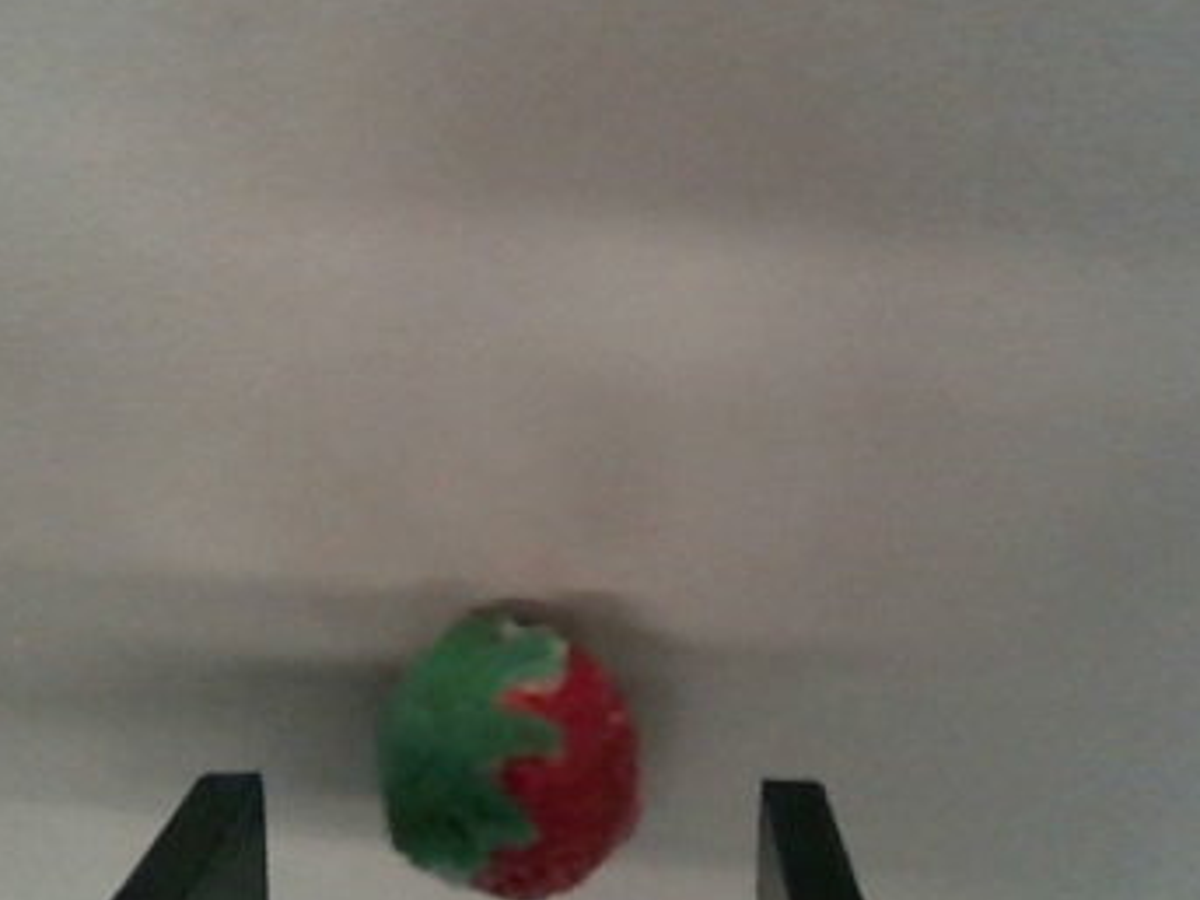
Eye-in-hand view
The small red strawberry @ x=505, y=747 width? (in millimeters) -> 31mm
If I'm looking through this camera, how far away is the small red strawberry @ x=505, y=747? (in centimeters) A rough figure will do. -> 15cm
